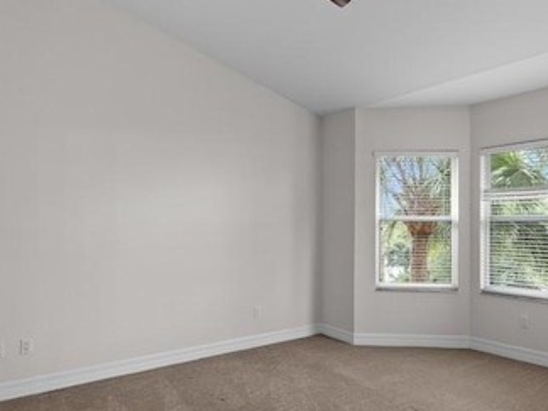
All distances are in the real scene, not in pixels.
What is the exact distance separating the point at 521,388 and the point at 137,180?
3.67 meters

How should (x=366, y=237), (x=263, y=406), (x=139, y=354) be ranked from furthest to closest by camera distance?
(x=366, y=237) > (x=139, y=354) > (x=263, y=406)

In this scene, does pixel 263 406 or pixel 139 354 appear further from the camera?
pixel 139 354

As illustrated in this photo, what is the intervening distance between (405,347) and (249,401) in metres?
2.08

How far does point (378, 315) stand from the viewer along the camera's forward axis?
5189 millimetres

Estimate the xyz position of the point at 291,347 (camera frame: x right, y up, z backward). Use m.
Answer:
(0.20, -1.49, -5.13)

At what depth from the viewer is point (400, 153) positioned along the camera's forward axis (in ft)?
17.1

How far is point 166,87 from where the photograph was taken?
471 centimetres

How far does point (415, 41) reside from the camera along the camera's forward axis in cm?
381

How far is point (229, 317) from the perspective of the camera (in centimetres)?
504

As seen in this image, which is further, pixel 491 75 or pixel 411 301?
pixel 411 301

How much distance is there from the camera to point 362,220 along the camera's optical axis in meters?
5.29

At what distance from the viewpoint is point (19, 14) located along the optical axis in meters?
4.02

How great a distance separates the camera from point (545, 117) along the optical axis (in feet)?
14.2

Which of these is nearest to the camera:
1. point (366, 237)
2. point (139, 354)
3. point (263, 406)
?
point (263, 406)

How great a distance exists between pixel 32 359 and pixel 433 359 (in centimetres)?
344

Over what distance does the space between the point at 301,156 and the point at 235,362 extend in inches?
92.7

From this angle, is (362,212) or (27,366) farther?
(362,212)

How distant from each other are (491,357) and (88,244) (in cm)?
382

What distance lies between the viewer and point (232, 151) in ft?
16.8

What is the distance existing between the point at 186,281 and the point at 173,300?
212mm

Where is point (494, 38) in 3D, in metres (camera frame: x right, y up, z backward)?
(1.61, 1.21, -3.49)

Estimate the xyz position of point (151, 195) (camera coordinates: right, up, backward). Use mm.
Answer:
(-1083, 83, -4591)
